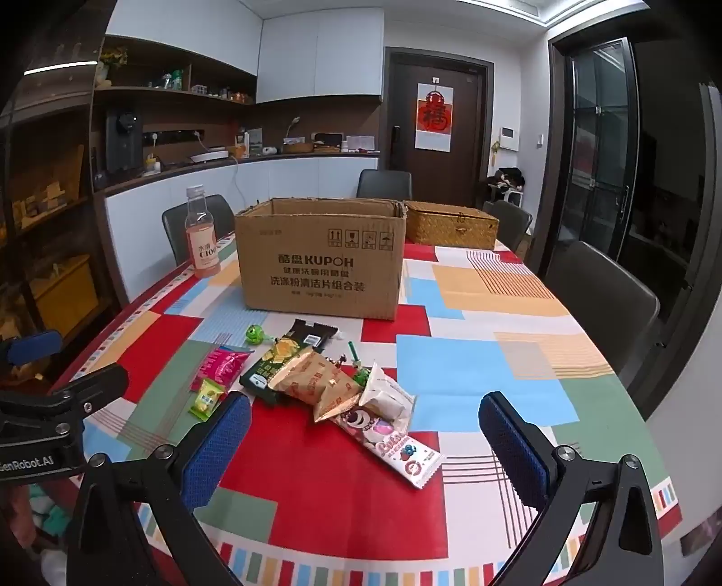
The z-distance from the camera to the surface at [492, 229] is 70 cm.
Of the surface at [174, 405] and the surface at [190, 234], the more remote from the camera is the surface at [190, 234].
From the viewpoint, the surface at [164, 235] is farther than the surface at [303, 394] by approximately 75 cm.
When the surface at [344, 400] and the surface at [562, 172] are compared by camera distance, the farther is the surface at [562, 172].
